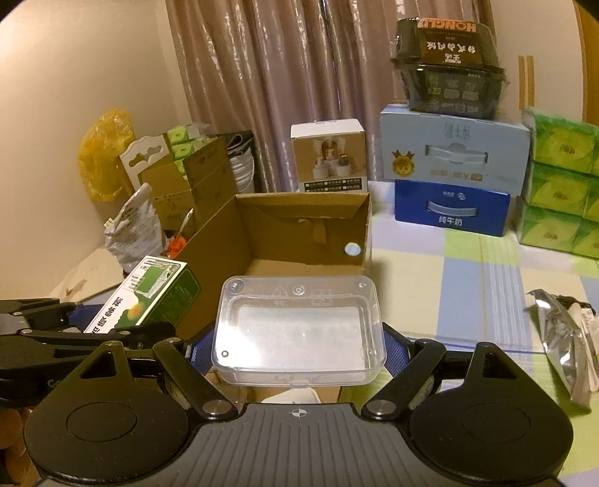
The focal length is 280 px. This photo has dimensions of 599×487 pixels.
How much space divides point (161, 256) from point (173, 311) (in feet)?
3.124

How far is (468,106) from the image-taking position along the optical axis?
34.7 cm

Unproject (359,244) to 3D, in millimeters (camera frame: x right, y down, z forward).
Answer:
(93, -23, 421)

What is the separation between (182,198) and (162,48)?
129.6 centimetres

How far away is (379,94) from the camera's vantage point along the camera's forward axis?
3.946 ft

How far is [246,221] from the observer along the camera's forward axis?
17.72 inches

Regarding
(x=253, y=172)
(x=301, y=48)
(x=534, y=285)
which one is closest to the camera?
(x=534, y=285)

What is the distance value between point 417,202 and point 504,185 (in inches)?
6.84

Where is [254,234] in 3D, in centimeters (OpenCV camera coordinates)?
(-7.4, -4.1, 46.5)

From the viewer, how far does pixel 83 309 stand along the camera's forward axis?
0.164 meters

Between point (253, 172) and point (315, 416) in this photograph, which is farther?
point (253, 172)

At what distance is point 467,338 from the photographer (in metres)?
0.304

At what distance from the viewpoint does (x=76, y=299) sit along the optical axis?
95.7 centimetres

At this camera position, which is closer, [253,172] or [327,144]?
[327,144]

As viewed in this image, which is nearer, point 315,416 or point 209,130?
point 315,416

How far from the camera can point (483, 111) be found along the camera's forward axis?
0.342 metres

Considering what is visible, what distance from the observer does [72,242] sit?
115.7 cm

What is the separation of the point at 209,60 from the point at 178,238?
1208mm

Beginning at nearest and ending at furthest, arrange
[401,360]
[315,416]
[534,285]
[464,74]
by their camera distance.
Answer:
[315,416], [401,360], [464,74], [534,285]

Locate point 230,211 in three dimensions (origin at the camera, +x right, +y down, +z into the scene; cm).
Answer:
(-10.4, -7.3, 41.8)

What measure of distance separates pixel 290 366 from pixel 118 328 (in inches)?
4.56

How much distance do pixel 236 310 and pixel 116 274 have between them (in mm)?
1195

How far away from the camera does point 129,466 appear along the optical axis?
0.033 m
